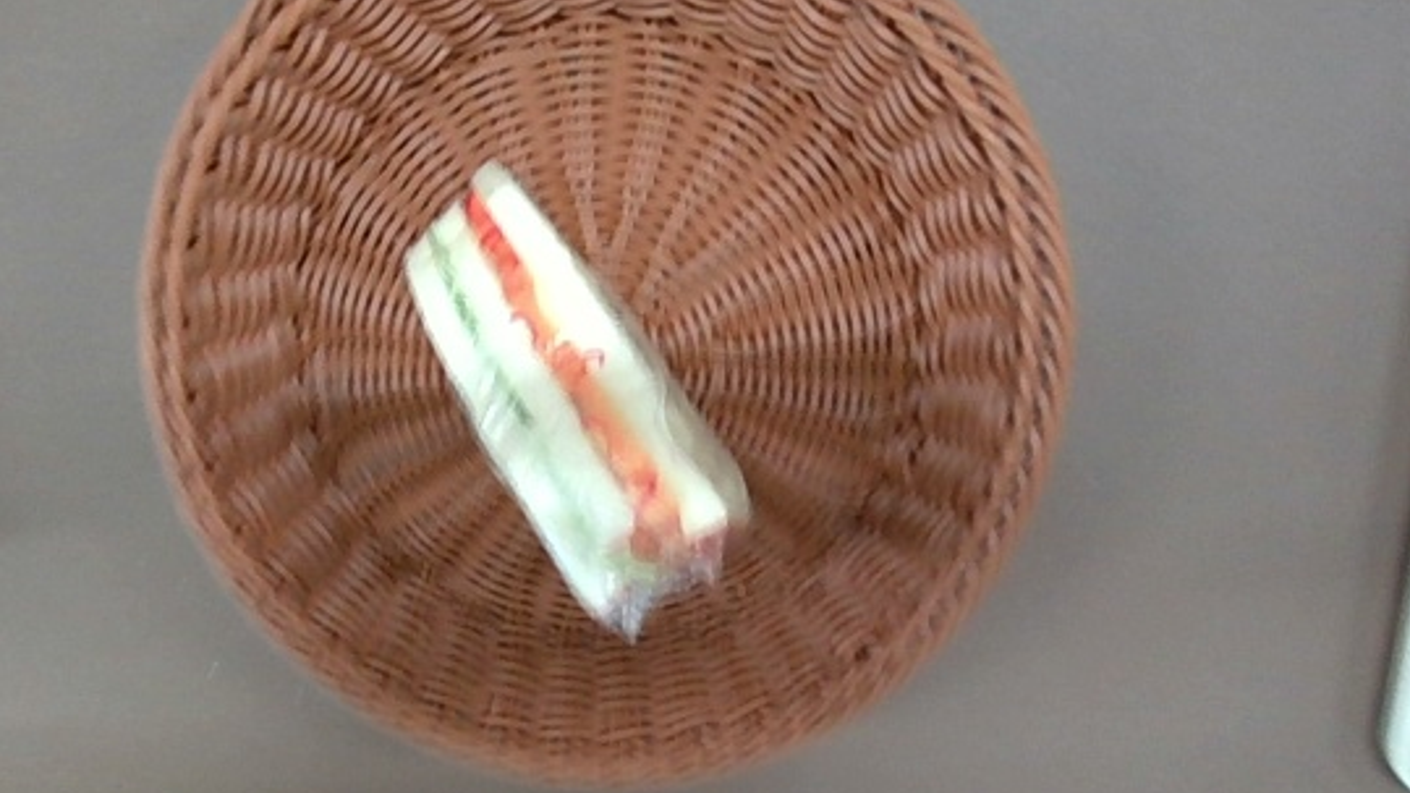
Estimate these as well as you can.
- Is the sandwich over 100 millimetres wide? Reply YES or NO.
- NO.
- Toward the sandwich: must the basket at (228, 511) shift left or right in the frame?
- Right.
